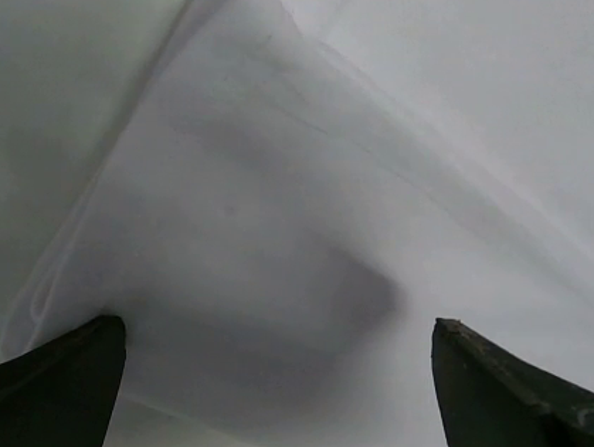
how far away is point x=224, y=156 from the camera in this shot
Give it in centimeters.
About 14.0 cm.
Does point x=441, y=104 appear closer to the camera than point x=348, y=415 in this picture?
yes
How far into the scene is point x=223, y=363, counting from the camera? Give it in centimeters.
The depth is 16.2 cm.
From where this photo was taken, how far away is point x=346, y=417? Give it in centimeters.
Close to 18.1 cm.
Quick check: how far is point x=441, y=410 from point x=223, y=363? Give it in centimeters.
About 6.4 cm apart.
